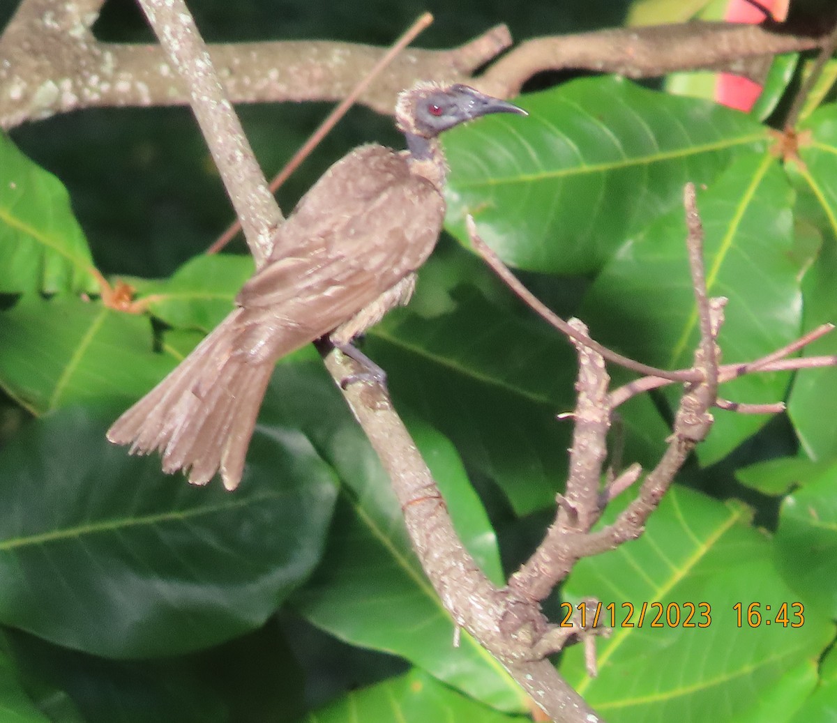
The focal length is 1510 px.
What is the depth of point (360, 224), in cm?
102.7
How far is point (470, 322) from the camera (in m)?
1.066
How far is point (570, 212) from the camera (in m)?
1.010
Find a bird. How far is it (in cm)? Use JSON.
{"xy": [311, 288], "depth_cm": 97.9}
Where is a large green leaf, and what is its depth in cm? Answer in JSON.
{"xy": [382, 551], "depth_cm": 97.9}
